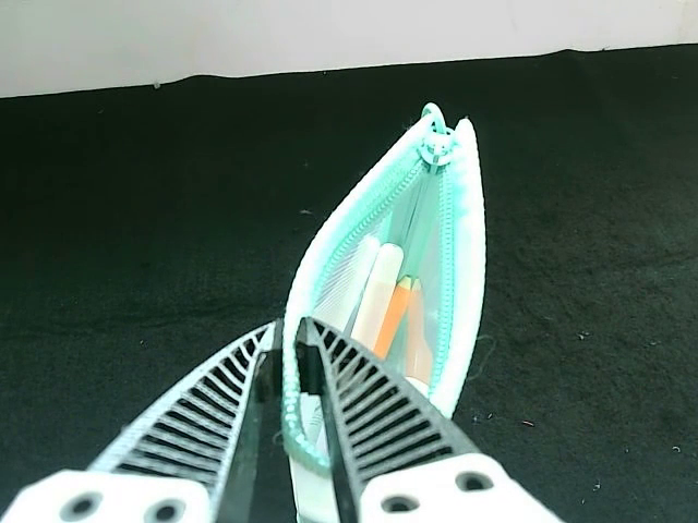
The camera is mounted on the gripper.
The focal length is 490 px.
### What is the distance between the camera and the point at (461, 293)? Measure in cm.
15.5 cm

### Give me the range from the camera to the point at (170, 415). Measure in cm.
9.7 cm

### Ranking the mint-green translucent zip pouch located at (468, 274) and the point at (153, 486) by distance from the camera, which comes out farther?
the mint-green translucent zip pouch located at (468, 274)

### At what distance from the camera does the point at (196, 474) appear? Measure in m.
0.082 m

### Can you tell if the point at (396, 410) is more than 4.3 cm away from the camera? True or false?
true

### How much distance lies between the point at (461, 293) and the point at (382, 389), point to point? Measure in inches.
2.3 in

